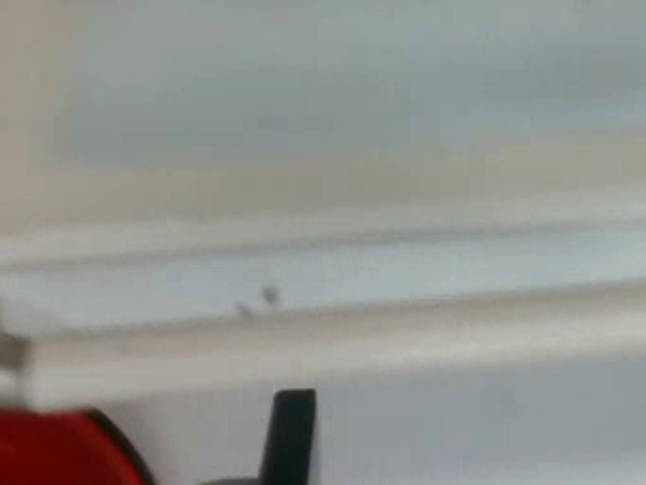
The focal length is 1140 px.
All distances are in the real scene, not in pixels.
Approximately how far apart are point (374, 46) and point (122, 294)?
0.442 feet

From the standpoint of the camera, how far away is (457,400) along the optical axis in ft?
1.447

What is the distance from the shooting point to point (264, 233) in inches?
10.20

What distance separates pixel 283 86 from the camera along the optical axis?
43.7cm

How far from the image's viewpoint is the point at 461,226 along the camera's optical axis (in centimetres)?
26.0

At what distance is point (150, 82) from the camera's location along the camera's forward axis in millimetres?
438

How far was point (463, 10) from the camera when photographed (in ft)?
1.456

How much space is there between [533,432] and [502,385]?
21mm

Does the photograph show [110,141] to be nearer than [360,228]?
No

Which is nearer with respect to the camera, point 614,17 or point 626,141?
point 626,141

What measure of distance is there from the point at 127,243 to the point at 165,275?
0.181 metres

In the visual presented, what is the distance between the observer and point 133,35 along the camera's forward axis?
0.440m

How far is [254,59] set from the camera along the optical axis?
43.9cm

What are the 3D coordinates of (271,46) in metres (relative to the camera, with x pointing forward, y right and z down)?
(0.440, -0.020, -0.076)

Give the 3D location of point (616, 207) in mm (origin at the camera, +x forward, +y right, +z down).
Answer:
(261, 68, -8)

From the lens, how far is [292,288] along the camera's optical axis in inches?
17.24

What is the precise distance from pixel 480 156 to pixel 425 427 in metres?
0.190

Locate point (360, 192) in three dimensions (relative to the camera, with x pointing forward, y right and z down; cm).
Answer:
(26.7, 0.9, -1.2)

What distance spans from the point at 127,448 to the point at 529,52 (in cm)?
21.0

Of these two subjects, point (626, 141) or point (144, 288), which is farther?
point (144, 288)

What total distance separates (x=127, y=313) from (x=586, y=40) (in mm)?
205
